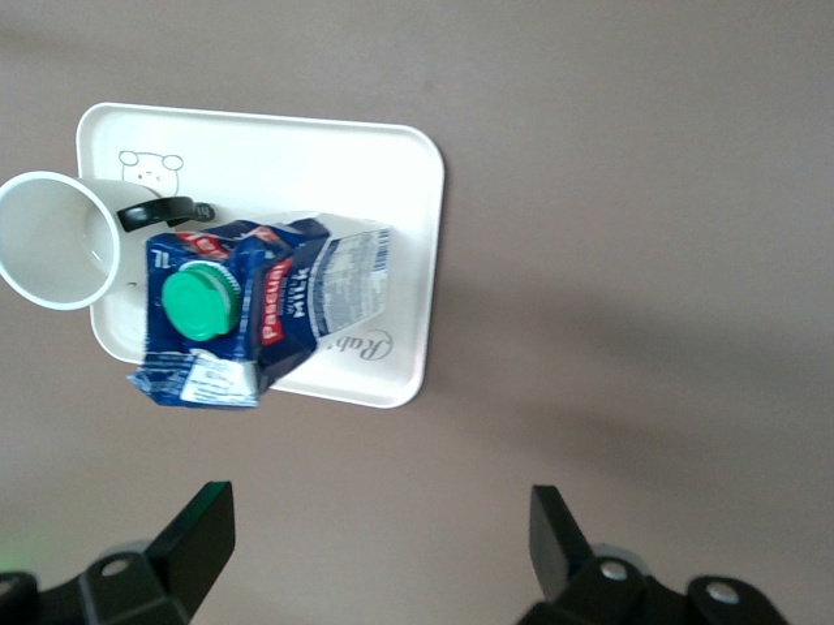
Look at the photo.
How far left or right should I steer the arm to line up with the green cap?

Roughly 0.079 m left.

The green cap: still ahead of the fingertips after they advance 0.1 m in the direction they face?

No

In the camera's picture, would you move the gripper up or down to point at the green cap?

Up, in the camera frame.

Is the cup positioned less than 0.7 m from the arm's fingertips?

Yes

